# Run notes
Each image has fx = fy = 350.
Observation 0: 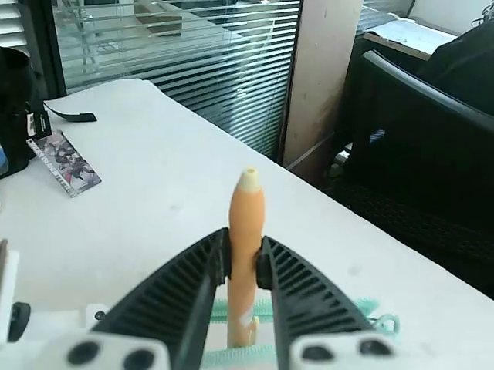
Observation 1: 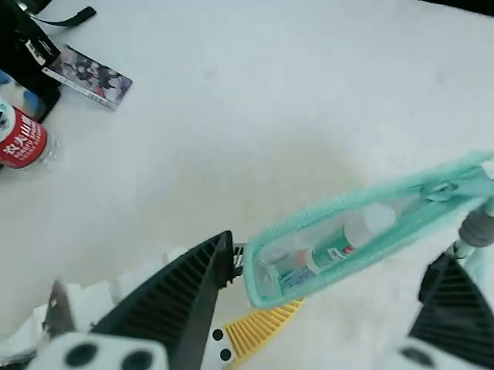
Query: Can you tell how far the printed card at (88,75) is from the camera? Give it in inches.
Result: 17.8in
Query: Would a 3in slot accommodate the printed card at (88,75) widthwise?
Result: yes
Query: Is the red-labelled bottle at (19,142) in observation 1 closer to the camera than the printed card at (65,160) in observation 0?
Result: yes
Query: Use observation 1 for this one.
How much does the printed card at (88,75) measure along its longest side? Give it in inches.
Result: 3.9in
